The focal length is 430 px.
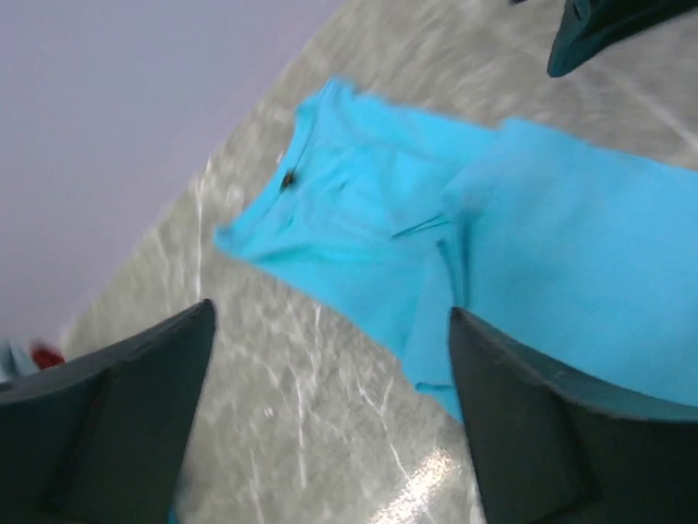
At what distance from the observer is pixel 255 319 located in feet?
1.303

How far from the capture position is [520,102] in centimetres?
36.2

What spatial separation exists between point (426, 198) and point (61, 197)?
360mm

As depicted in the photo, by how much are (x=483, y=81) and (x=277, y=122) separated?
0.220 metres

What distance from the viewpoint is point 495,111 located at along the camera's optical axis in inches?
14.49

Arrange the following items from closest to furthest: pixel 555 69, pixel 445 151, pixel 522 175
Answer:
pixel 555 69
pixel 522 175
pixel 445 151

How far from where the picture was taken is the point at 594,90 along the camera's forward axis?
0.338 metres

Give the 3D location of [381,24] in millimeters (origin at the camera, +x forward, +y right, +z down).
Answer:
(459, 36, -260)

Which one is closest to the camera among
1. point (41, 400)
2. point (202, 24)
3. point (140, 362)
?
point (41, 400)

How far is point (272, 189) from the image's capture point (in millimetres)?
438

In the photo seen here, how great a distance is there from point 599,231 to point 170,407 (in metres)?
0.297

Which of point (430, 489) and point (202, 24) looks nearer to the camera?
point (430, 489)

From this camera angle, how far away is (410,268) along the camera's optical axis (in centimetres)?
34.0

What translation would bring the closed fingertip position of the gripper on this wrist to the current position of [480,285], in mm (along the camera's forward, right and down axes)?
(166, 104, -2)

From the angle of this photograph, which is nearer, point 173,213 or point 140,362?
point 140,362

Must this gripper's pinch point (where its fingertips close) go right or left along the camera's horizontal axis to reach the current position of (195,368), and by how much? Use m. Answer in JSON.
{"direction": "left", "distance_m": 0.041}

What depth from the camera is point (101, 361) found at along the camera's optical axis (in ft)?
0.298

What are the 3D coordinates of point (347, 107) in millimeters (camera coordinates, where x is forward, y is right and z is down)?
(417, 0, -154)

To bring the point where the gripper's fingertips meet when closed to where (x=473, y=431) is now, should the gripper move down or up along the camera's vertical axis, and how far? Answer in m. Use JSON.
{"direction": "down", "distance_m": 0.029}

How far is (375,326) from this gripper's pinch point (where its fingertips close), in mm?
187

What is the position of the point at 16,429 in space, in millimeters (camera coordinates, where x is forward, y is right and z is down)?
(61, -48, 24)

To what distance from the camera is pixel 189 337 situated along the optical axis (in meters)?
0.125

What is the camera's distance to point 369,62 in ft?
1.466

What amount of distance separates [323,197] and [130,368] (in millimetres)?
314

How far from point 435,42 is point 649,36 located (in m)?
0.179

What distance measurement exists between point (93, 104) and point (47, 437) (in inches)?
16.48
